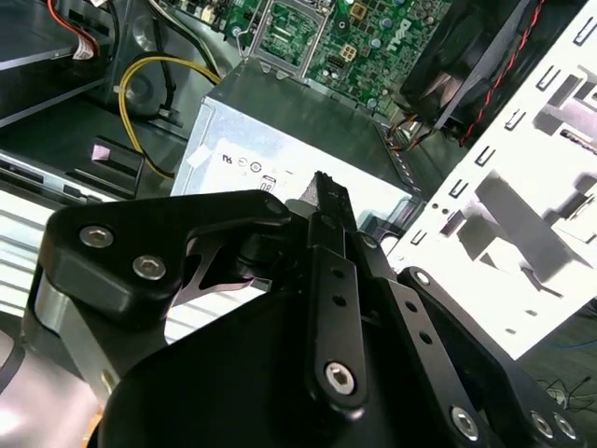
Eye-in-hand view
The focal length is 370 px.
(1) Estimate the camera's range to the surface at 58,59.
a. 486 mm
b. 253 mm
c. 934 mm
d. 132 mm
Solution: b
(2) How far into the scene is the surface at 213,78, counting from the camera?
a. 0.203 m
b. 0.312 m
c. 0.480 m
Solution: b
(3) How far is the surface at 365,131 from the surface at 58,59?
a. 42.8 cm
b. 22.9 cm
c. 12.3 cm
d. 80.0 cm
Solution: b
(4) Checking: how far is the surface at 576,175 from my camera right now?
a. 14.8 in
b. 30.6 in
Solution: a
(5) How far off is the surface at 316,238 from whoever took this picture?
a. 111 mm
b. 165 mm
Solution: a
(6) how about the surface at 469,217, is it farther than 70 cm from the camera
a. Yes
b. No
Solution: b
